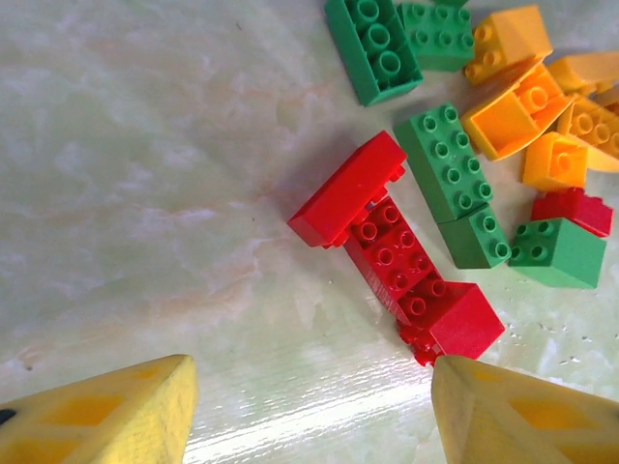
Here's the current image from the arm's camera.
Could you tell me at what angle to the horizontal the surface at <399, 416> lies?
0 degrees.
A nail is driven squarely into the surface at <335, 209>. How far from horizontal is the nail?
87 degrees.
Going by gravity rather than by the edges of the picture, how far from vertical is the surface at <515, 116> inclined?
23 degrees.
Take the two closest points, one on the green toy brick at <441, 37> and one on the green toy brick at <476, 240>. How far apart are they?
9.0 cm.
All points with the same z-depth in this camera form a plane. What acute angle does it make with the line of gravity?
72 degrees.
